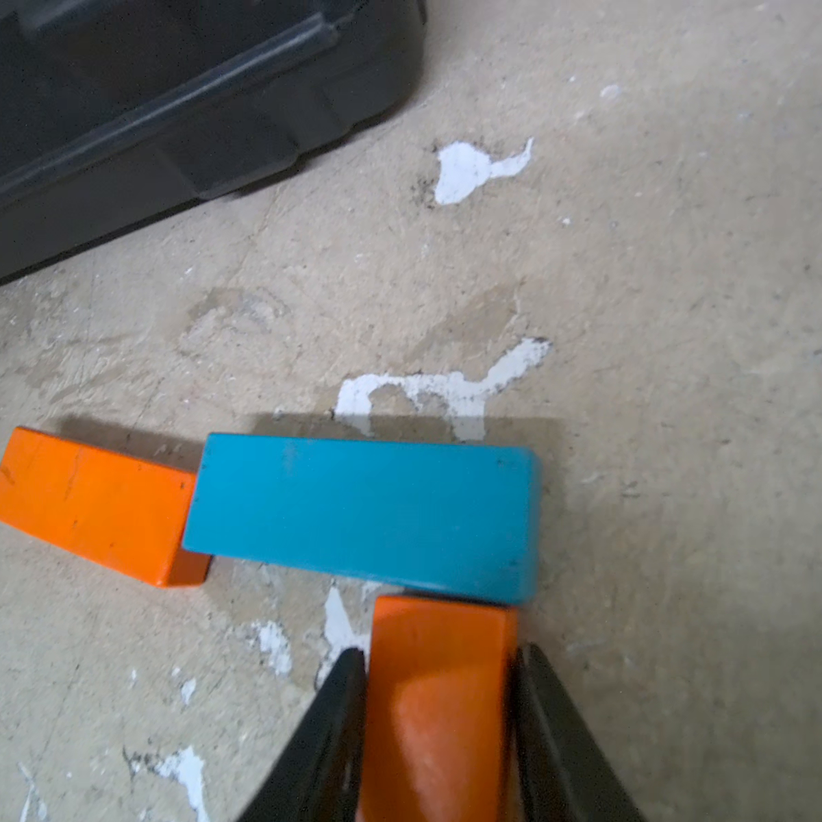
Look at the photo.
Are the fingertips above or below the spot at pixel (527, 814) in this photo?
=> above
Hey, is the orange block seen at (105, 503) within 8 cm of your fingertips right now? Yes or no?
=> no
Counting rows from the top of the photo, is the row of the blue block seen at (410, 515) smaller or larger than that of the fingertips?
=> smaller
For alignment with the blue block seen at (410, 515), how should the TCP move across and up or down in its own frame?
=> 0.006 m left, 0.024 m up
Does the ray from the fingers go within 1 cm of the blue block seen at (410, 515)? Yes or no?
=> no
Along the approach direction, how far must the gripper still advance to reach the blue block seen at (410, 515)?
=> around 0.018 m
